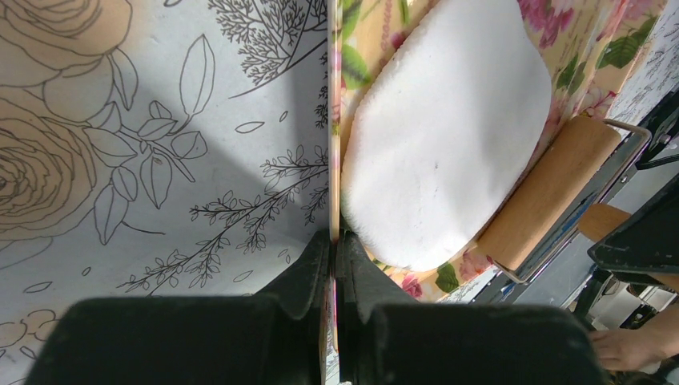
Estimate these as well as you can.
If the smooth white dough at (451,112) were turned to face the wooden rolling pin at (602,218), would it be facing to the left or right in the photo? right
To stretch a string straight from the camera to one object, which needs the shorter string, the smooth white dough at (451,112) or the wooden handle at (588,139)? the smooth white dough
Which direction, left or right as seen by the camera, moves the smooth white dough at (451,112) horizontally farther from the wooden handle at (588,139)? left
